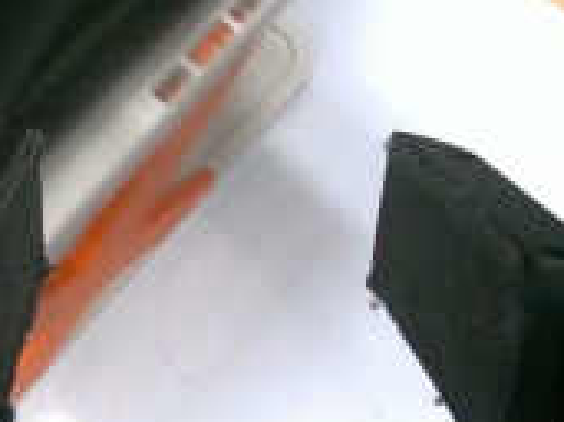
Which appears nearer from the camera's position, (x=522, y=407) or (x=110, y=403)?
(x=522, y=407)

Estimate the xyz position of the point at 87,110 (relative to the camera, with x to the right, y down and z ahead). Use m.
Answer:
(-0.044, -0.023, 0.156)

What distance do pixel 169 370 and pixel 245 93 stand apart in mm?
129

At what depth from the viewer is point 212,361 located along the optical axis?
31.6 centimetres

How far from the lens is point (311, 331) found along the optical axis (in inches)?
12.86

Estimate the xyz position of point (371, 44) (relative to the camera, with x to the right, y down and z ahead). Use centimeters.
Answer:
(4.2, -8.2, 36.0)

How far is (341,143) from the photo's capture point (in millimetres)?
347

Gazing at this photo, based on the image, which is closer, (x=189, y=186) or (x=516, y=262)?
(x=516, y=262)

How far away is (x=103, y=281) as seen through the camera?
0.27m

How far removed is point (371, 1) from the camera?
1.196 ft

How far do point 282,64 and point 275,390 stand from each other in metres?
0.15

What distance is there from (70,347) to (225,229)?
86mm

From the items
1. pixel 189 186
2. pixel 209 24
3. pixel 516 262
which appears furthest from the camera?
pixel 189 186

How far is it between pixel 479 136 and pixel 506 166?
0.02 meters

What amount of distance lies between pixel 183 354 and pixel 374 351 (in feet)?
0.27

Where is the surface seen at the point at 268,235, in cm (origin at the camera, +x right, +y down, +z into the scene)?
(-0.7, 1.1, 33.2)

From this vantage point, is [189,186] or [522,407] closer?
[522,407]

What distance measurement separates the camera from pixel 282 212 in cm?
33.5

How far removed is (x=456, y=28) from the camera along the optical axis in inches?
14.55

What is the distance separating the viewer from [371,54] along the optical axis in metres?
0.36

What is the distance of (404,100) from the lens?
0.36 metres

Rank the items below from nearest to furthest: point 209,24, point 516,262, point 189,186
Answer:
point 516,262 → point 209,24 → point 189,186
